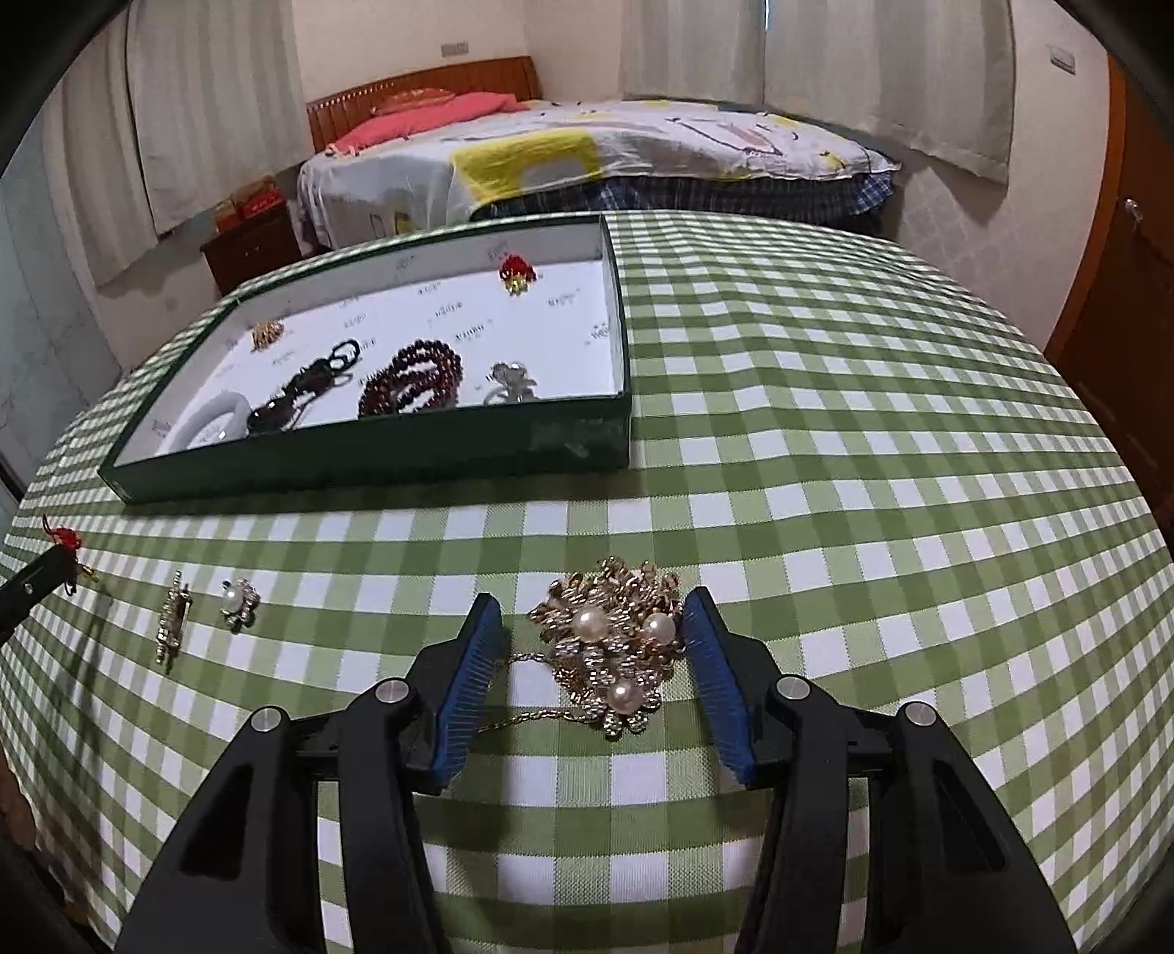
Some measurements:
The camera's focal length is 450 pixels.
<question>Using a camera-centered coordinate system with x right, y down, z forward, where is the large pearl cluster brooch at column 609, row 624, in inches?</question>
<answer>(0.2, 1.4, 4.6)</answer>
